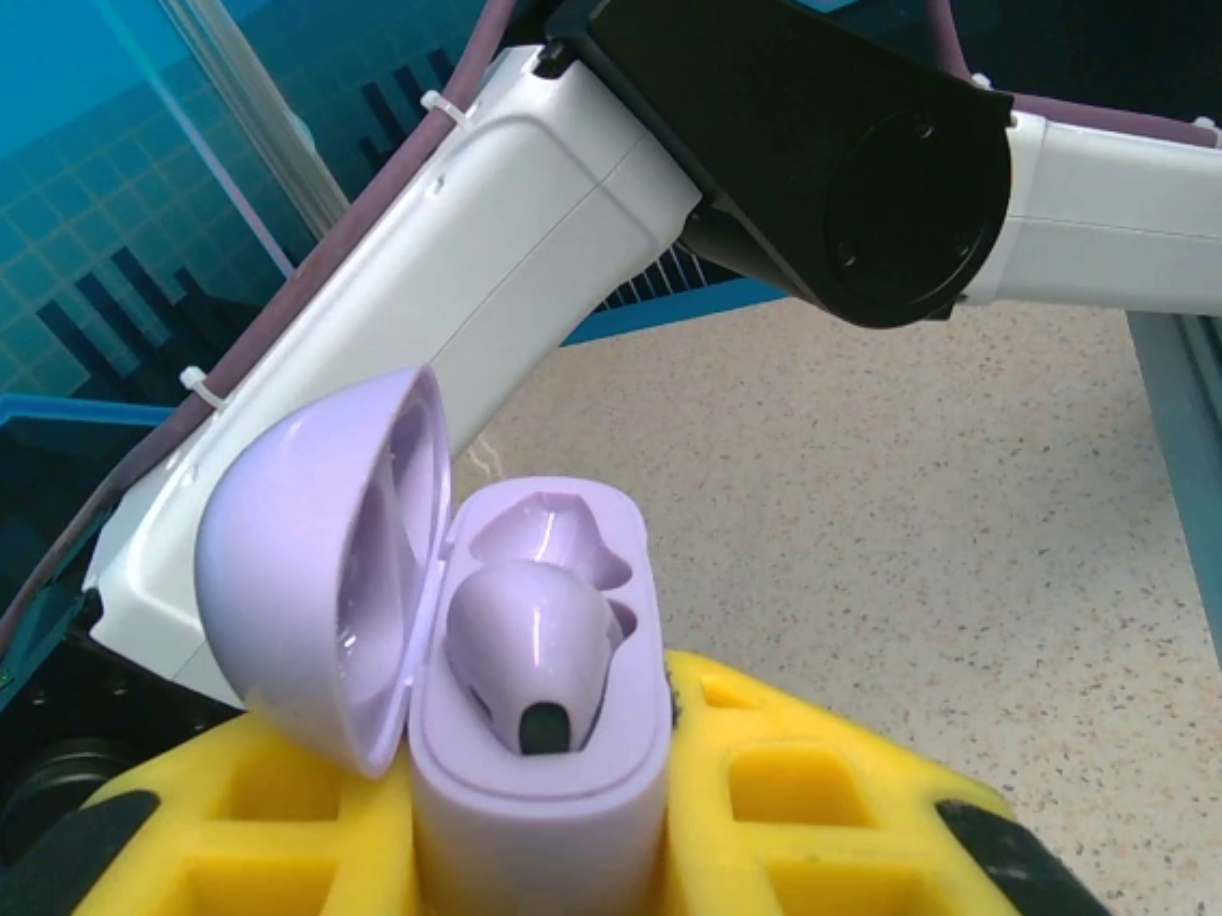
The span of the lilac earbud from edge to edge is 1.3 cm.
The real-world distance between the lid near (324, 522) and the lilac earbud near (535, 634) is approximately 1.7 cm.
